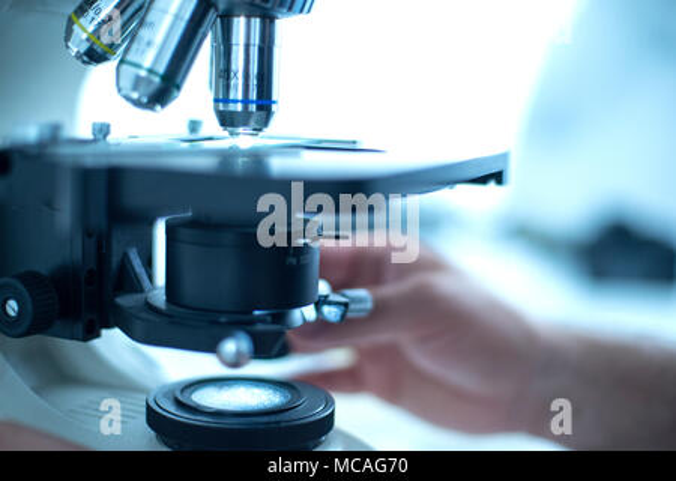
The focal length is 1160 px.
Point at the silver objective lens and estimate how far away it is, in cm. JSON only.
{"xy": [245, 72], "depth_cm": 38.2}
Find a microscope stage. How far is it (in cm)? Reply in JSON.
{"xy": [251, 173], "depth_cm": 32.1}
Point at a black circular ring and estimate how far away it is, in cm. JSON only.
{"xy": [238, 424], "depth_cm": 36.6}
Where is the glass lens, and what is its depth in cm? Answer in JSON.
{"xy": [241, 396], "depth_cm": 39.8}
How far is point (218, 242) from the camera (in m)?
0.348
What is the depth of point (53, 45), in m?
0.435
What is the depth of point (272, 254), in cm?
35.1
